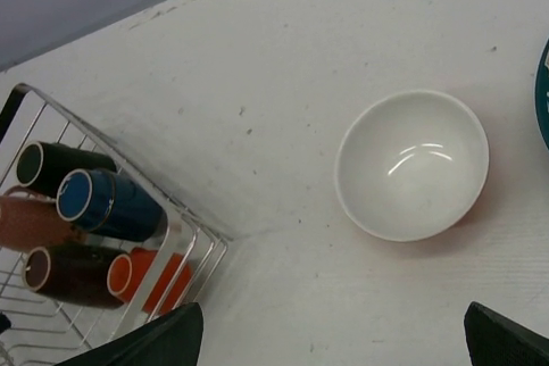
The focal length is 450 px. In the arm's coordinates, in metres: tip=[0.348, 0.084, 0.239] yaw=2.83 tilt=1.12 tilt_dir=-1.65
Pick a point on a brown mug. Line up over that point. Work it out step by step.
Brown mug: pixel (21, 224)
Where the gripper would land: (461, 318)
Offset right in the picture ≈ -0.417 m
Offset up in the picture ≈ 0.097 m
Picture right, in the arm's axes = (cos(yaw), sin(yaw)) = (cos(2.83), sin(2.83)) = (-0.952, 0.307)
Picture up, in the arm's axes = (-sin(yaw), cos(yaw)) = (-0.307, -0.952)
Move = offset right * picture right + offset up * picture up = -0.417 * (-0.952, 0.307) + 0.097 * (-0.307, -0.952) = (0.367, -0.220) m
Goal = tip + move = (0.348, 0.084) + (0.367, -0.220) = (0.715, -0.136) m
Length of the move = sqrt(0.367^2 + (-0.220)^2) = 0.428 m
Already lined up (within 0.02 m)? 0.428 >= 0.02, so no
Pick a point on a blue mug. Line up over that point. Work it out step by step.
Blue mug: pixel (101, 201)
Where the gripper would land: (461, 318)
Offset right in the picture ≈ -0.298 m
Offset up in the picture ≈ 0.107 m
Picture right, in the arm's axes = (cos(yaw), sin(yaw)) = (cos(2.83), sin(2.83)) = (-0.952, 0.307)
Picture up, in the arm's axes = (-sin(yaw), cos(yaw)) = (-0.307, -0.952)
Move = offset right * picture right + offset up * picture up = -0.298 * (-0.952, 0.307) + 0.107 * (-0.307, -0.952) = (0.251, -0.193) m
Goal = tip + move = (0.348, 0.084) + (0.251, -0.193) = (0.599, -0.109) m
Length of the move = sqrt(0.251^2 + (-0.193)^2) = 0.317 m
Already lined up (within 0.02 m)? 0.317 >= 0.02, so no
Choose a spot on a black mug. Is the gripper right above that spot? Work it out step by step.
Black mug: pixel (46, 164)
Where the gripper would land: (461, 318)
Offset right in the picture ≈ -0.376 m
Offset up in the picture ≈ 0.153 m
Picture right, in the arm's axes = (cos(yaw), sin(yaw)) = (cos(2.83), sin(2.83)) = (-0.952, 0.307)
Picture up, in the arm's axes = (-sin(yaw), cos(yaw)) = (-0.307, -0.952)
Move = offset right * picture right + offset up * picture up = -0.376 * (-0.952, 0.307) + 0.153 * (-0.307, -0.952) = (0.311, -0.261) m
Goal = tip + move = (0.348, 0.084) + (0.311, -0.261) = (0.659, -0.177) m
Length of the move = sqrt(0.311^2 + (-0.261)^2) = 0.406 m
Lined up (within 0.02 m)? 0.406 >= 0.02, so no
